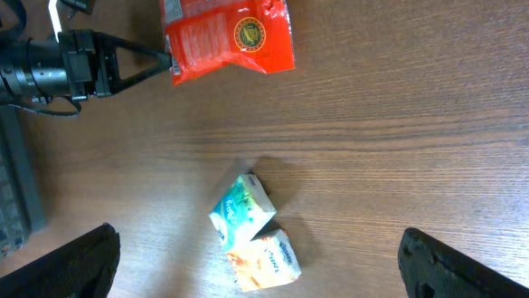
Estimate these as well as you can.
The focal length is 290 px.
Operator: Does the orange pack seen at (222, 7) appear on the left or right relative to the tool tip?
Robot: Going by the photo, left.
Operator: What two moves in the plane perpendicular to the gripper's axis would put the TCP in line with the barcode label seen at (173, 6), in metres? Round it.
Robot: Move 0.09 metres left and 0.07 metres up.
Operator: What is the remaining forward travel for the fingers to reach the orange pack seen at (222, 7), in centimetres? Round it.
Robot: 22 centimetres along the approach axis.
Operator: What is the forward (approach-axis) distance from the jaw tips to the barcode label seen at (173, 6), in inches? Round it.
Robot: That'd be 10 inches.
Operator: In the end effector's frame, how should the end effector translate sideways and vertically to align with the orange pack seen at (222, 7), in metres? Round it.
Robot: It's 0.03 metres left and 0.06 metres up.
